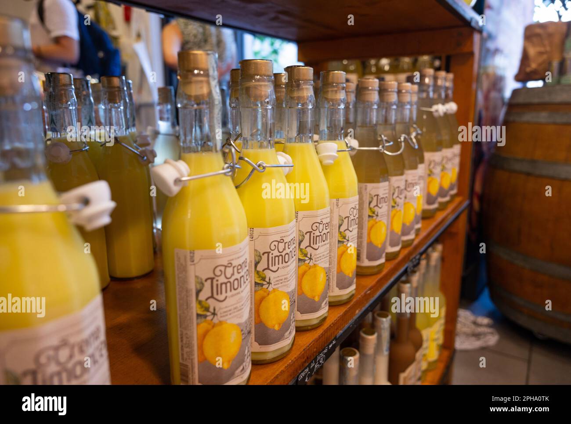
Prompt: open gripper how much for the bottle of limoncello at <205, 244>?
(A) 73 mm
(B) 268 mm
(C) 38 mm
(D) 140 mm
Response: A

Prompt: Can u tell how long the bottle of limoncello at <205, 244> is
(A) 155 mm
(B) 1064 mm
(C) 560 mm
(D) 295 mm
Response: D

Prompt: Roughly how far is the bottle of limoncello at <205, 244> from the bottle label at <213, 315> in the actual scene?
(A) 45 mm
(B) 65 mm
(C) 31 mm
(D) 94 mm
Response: B

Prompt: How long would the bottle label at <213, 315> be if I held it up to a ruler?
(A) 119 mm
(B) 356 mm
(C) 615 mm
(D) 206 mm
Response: A

